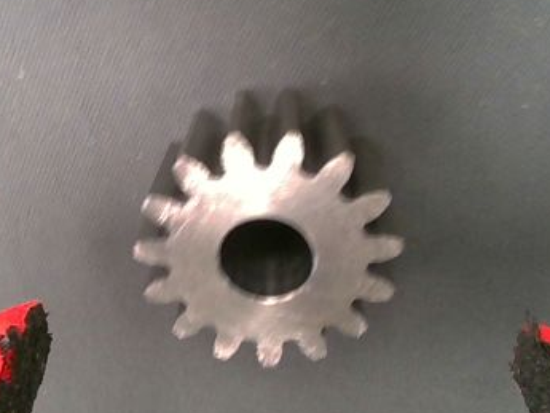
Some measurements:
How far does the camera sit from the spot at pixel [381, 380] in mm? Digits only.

144

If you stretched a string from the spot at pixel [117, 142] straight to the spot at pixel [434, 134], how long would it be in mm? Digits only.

61

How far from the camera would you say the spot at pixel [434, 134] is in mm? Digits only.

119

